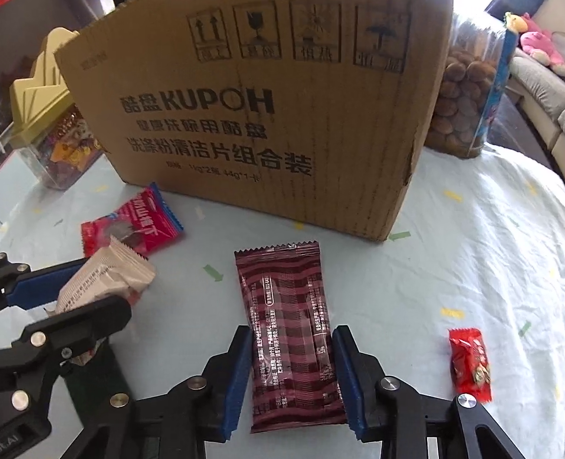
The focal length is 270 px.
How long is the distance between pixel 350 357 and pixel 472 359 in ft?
0.240

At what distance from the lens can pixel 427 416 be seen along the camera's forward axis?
0.056m

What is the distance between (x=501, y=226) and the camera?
0.514 ft

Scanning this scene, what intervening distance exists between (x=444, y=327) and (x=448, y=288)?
0.025 m

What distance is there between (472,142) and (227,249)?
228 mm

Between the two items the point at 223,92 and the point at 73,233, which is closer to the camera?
the point at 223,92

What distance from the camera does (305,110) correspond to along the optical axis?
0.332 ft

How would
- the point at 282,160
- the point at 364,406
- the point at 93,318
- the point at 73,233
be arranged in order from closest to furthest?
the point at 364,406 → the point at 93,318 → the point at 282,160 → the point at 73,233

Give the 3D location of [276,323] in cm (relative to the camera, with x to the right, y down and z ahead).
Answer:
(-0.3, 4.3, 11.7)

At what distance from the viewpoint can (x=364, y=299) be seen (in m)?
0.138

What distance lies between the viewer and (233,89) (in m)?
0.103

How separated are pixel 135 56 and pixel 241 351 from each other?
0.147 meters

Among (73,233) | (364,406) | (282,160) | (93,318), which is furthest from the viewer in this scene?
(73,233)

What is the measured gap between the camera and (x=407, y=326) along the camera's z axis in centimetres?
12.5

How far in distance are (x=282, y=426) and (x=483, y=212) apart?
20.1 cm

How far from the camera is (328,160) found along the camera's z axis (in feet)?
0.391

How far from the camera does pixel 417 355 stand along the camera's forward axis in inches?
4.54

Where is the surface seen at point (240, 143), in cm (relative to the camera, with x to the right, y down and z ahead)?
(-2.2, -4.4, 13.1)

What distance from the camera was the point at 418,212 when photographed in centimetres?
17.1

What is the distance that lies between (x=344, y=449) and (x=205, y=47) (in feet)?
0.616

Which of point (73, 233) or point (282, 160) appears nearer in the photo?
point (282, 160)

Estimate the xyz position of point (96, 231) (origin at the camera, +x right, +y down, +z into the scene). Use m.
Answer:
(-0.132, -0.003, 0.157)

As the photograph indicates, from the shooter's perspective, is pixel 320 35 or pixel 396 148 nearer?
pixel 320 35
